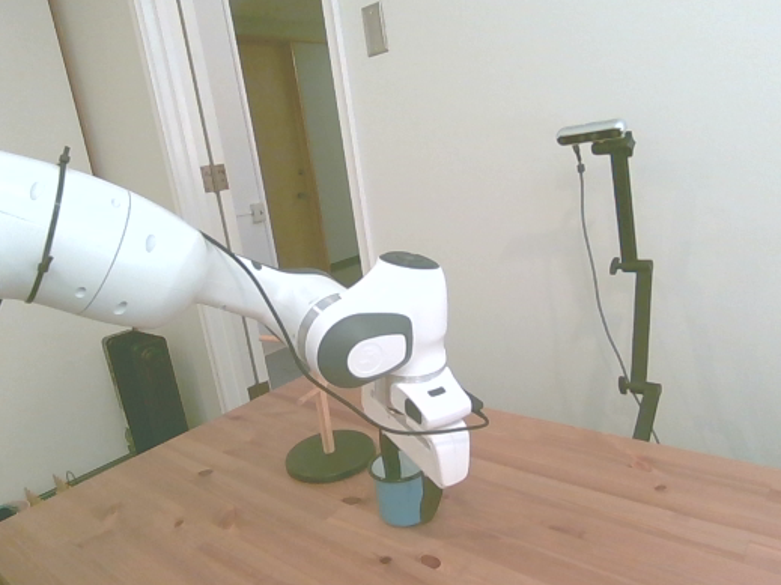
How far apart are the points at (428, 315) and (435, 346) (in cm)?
4.6
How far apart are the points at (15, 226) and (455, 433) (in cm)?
45.9
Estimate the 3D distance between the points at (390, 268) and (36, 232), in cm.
32.7
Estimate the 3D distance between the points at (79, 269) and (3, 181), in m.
0.074
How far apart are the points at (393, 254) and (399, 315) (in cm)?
7.3
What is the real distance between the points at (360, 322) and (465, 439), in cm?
19.0
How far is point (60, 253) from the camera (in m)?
0.422
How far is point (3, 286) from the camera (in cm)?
41.4
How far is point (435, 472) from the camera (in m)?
0.684
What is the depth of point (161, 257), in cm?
46.2
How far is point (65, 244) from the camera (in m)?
0.422
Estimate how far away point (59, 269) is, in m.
0.426
